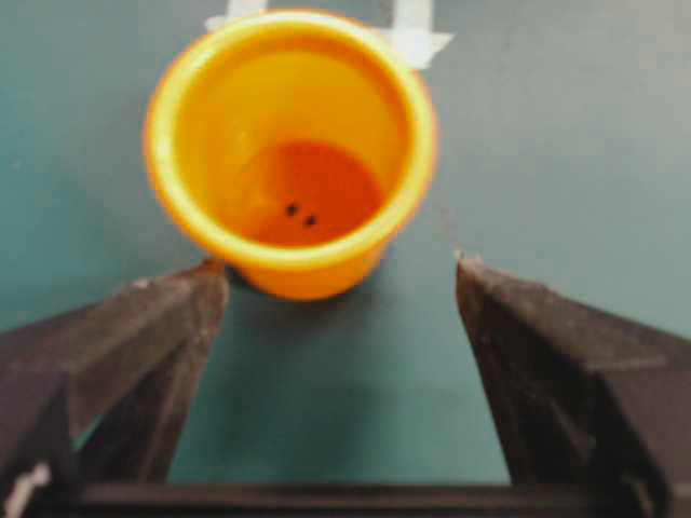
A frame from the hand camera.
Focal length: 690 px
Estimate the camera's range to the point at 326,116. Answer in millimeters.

Looks like 166 mm.

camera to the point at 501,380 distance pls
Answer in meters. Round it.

Depth: 0.14 m.

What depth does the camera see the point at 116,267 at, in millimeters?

The depth is 187 mm.

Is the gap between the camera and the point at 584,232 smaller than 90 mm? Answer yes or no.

No.

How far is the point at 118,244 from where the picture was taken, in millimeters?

Looks like 189 mm.

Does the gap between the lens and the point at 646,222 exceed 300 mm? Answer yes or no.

No.

